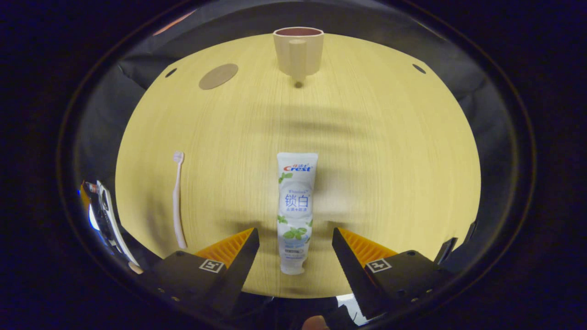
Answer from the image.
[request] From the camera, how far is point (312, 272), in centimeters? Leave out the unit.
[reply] 15.7
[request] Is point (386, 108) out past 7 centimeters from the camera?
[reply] Yep
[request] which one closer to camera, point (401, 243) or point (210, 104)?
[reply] point (401, 243)
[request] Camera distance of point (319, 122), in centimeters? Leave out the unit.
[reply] 17.6
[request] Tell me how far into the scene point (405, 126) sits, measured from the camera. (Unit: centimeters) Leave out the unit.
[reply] 16.8
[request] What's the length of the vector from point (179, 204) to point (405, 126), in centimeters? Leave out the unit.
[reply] 36.4
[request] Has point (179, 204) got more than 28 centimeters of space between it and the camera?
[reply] Nope
